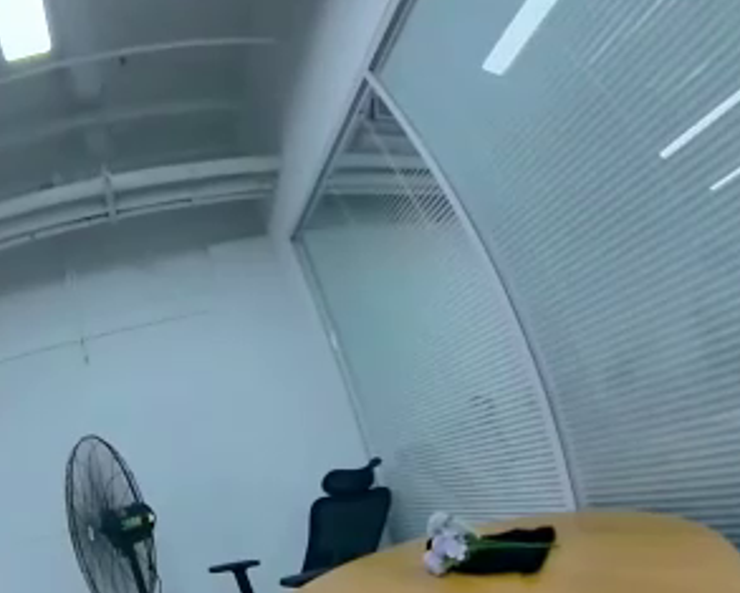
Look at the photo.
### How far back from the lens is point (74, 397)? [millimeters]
1587 millimeters

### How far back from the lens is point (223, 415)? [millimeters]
1906 millimeters

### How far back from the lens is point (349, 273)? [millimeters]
2009 millimeters

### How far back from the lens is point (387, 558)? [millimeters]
986 millimeters

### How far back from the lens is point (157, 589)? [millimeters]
1285 millimeters

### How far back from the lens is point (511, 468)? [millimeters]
1236 millimeters

